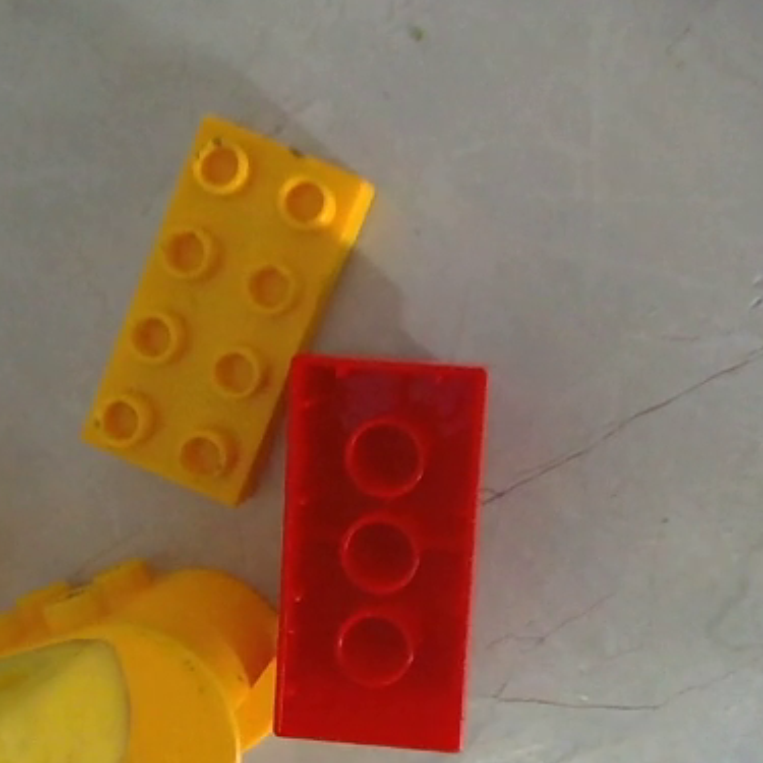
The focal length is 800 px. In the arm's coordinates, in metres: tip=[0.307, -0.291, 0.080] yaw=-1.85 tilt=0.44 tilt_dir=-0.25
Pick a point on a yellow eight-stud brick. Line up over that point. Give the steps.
Yellow eight-stud brick: pixel (230, 308)
Spot straight below the gripper: (484, 596)
Error right in the image ≈ -0.044 m
Error up in the image ≈ 0.048 m
Image right, in the arm's axes = (cos(yaw), sin(yaw)) = (cos(-1.85), sin(-1.85)) = (-0.276, -0.961)
Image up, in the arm's axes = (-sin(yaw), cos(yaw)) = (0.961, -0.276)
Move = error right * image right + error up * image up = -0.044 * (-0.276, -0.961) + 0.048 * (0.961, -0.276) = (0.058, 0.029) m
Goal = tip + move = (0.307, -0.291) + (0.058, 0.029) = (0.365, -0.262) m
Length of the move = sqrt(0.058^2 + 0.029^2) = 0.065 m
Lined up to begin with (within 0.02 m)? 0.065 >= 0.02, so no
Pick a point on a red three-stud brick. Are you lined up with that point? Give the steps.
Red three-stud brick: pixel (377, 552)
Spot straight below the gripper: (484, 596)
Error right in the image ≈ -0.017 m
Error up in the image ≈ 0.006 m
Image right, in the arm's axes = (cos(yaw), sin(yaw)) = (cos(-1.85), sin(-1.85)) = (-0.276, -0.961)
Image up, in the arm's axes = (-sin(yaw), cos(yaw)) = (0.961, -0.276)
Move = error right * image right + error up * image up = -0.017 * (-0.276, -0.961) + 0.006 * (0.961, -0.276) = (0.010, 0.015) m
Goal = tip + move = (0.307, -0.291) + (0.010, 0.015) = (0.317, -0.276) m
Length of the move = sqrt(0.010^2 + 0.015^2) = 0.018 m
Lined up (within 0.02 m)? 0.018 < 0.02, so yes
